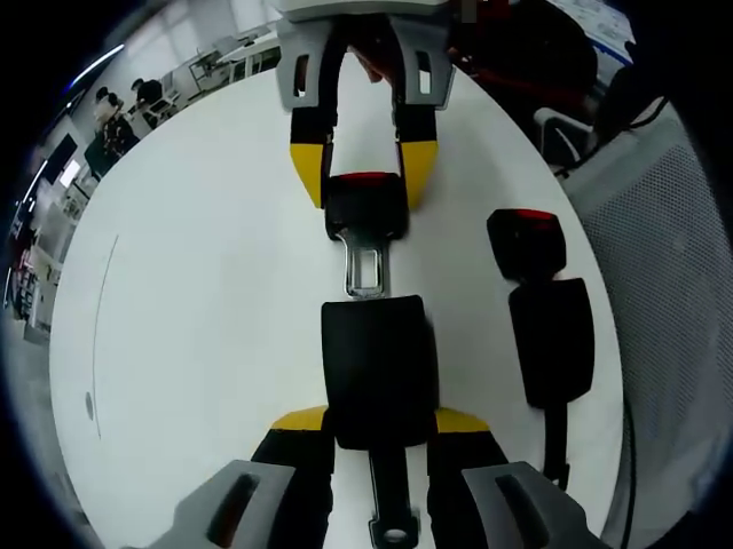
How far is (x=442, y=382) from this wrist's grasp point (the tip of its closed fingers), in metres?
0.040

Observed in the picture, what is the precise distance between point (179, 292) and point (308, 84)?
18.3 centimetres

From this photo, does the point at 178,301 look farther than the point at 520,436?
Yes

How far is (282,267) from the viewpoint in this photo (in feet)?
0.518

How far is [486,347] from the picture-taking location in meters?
0.138

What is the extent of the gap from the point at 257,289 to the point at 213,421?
103 mm

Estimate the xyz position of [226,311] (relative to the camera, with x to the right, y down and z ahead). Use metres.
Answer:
(-0.106, 0.017, 0.149)

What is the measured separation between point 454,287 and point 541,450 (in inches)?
5.39

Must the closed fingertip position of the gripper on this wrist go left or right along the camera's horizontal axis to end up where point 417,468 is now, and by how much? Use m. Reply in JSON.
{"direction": "right", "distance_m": 0.021}

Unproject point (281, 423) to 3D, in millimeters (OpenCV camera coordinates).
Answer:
(-38, 55, 81)

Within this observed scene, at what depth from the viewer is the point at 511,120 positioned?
0.217 metres

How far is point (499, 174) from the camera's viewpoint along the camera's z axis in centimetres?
18.3

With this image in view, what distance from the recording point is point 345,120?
21.1 cm

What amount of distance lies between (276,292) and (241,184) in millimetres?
121

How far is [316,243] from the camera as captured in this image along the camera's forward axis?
0.163 m

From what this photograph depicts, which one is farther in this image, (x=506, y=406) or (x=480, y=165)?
(x=480, y=165)

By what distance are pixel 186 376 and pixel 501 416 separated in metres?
0.223

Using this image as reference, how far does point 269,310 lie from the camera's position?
14.8 centimetres

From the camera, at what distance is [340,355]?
10.8 centimetres

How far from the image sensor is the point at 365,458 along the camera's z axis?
118mm

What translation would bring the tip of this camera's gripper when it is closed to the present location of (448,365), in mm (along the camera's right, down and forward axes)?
(40, -12, 20)

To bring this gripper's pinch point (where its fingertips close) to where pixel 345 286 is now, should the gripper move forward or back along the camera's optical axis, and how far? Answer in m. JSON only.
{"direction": "forward", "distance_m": 0.034}

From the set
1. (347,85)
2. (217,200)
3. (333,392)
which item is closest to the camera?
(333,392)

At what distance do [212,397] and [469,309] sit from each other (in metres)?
0.185

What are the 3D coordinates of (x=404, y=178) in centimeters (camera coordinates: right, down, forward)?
(1.8, -6.8, 14.0)

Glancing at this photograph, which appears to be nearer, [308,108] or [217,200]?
[308,108]

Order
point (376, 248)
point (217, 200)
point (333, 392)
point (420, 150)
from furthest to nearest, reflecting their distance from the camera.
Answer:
point (217, 200), point (376, 248), point (420, 150), point (333, 392)
